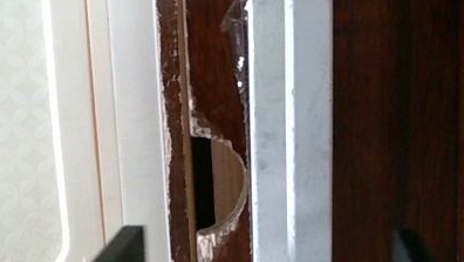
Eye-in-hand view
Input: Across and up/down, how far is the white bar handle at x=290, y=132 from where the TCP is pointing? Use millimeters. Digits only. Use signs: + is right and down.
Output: [+9, -35]
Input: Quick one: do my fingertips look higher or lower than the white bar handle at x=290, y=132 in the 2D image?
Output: lower
